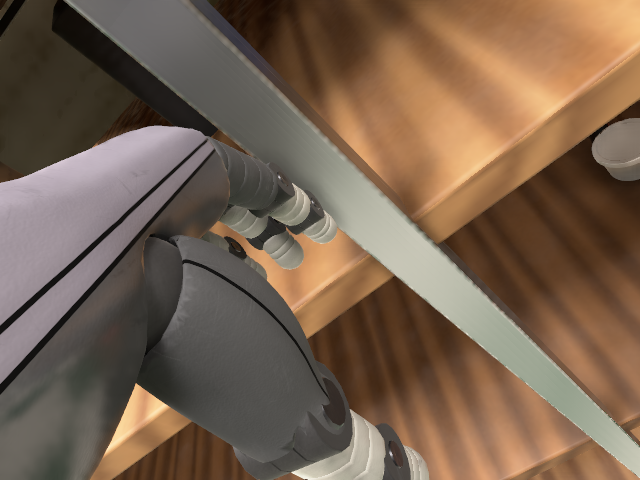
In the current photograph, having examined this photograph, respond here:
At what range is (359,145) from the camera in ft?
1.024

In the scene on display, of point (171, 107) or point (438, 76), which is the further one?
point (171, 107)

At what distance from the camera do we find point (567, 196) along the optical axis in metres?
0.638

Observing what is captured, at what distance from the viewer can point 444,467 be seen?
0.555m

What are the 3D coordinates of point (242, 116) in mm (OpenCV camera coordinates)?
(-32, -50, 180)

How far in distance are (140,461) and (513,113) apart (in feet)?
3.643

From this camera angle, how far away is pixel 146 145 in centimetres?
9.6

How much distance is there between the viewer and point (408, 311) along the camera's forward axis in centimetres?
72.4

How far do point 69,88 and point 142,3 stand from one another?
200.2 centimetres

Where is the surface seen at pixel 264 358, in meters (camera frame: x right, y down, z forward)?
(-0.010, 0.022, 0.081)

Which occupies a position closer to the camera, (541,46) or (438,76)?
(541,46)

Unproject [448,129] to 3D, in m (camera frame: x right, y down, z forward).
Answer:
(0.074, -0.064, 0.255)

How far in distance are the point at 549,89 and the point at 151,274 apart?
0.218 m

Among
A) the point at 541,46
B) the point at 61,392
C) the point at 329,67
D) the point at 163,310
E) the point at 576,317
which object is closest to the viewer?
the point at 61,392

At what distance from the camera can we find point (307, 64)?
1.547ft

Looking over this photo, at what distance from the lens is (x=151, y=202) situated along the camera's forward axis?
82 millimetres

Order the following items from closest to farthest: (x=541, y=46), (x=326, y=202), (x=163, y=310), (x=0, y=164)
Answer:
(x=163, y=310), (x=326, y=202), (x=541, y=46), (x=0, y=164)

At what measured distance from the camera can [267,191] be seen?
0.154 meters

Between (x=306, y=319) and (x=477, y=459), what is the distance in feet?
1.292

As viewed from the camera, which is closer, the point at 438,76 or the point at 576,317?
the point at 438,76

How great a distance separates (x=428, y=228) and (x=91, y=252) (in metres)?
0.203

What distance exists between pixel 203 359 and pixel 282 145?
5.17 inches

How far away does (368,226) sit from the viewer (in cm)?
22.8
